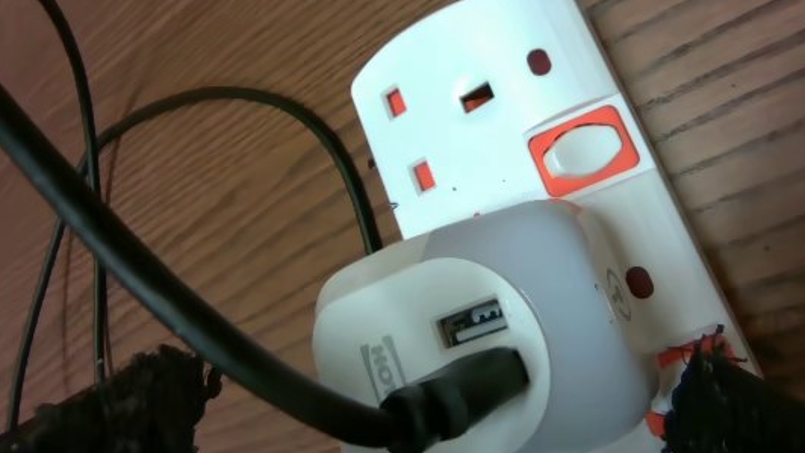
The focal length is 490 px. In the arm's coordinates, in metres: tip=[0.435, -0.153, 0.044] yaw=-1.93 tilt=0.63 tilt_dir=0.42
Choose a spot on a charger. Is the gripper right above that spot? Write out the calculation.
Charger: at (133, 265)
Spot straight below the gripper: (443, 375)
Error right in the picture ≈ -0.013 m
Error up in the picture ≈ 0.026 m
Picture right, in the arm's axes = (cos(yaw), sin(yaw)) = (cos(-1.93), sin(-1.93)) = (-0.352, -0.936)
Picture up, in the arm's axes = (-sin(yaw), cos(yaw)) = (0.936, -0.352)
Move = error right × picture right + error up × picture up = -0.013 × (-0.352, -0.936) + 0.026 × (0.936, -0.352) = (0.029, 0.003) m
New position = tip + move = (0.435, -0.153) + (0.029, 0.003) = (0.464, -0.150) m
Distance to move = √(0.029² + 0.003²) = 0.029 m
Lined up (within 0.02 m)? 0.029 ≥ 0.02, so no
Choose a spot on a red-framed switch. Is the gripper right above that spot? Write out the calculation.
Red-framed switch: at (584, 152)
Spot straight below the gripper: (443, 375)
Error right in the picture ≈ 0.021 m
Error up in the picture ≈ 0.044 m
Picture right, in the arm's axes = (cos(yaw), sin(yaw)) = (cos(-1.93), sin(-1.93)) = (-0.352, -0.936)
Picture up, in the arm's axes = (-sin(yaw), cos(yaw)) = (0.936, -0.352)
Move = error right × picture right + error up × picture up = 0.021 × (-0.352, -0.936) + 0.044 × (0.936, -0.352) = (0.034, -0.035) m
New position = tip + move = (0.435, -0.153) + (0.034, -0.035) = (0.469, -0.188) m
Distance to move = √(0.034² + (-0.035)²) = 0.049 m
Lined up (within 0.02 m)? 0.049 ≥ 0.02, so no
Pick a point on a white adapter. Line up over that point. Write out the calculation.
White adapter: at (465, 296)
Spot straight below the gripper: (443, 375)
Error right in the picture ≈ 0.007 m
Error up in the picture ≈ 0.016 m
Picture right, in the arm's axes = (cos(yaw), sin(yaw)) = (cos(-1.93), sin(-1.93)) = (-0.352, -0.936)
Picture up, in the arm's axes = (-sin(yaw), cos(yaw)) = (0.936, -0.352)
Move = error right × picture right + error up × picture up = 0.007 × (-0.352, -0.936) + 0.016 × (0.936, -0.352) = (0.013, -0.012) m
New position = tip + move = (0.435, -0.153) + (0.013, -0.012) = (0.448, -0.165) m
Distance to move = √(0.013² + (-0.012)²) = 0.018 m
Lined up to begin with (within 0.02 m)? 0.018 < 0.02, so yes
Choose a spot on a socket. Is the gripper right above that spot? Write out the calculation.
Socket: at (465, 76)
Spot straight below the gripper: (443, 375)
Error right in the picture ≈ -0.009 m, after correcting for the viewing angle (in raw pixels, the point is right of the landing spot)
Error up in the picture ≈ 0.064 m
Picture right, in the arm's axes = (cos(yaw), sin(yaw)) = (cos(-1.93), sin(-1.93)) = (-0.352, -0.936)
Picture up, in the arm's axes = (-sin(yaw), cos(yaw)) = (0.936, -0.352)
Move = error right × picture right + error up × picture up = -0.009 × (-0.352, -0.936) + 0.064 × (0.936, -0.352) = (0.063, -0.014) m
New position = tip + move = (0.435, -0.153) + (0.063, -0.014) = (0.498, -0.167) m
Distance to move = √(0.063² + (-0.014)²) = 0.065 m
Lined up (within 0.02 m)? 0.065 ≥ 0.02, so no
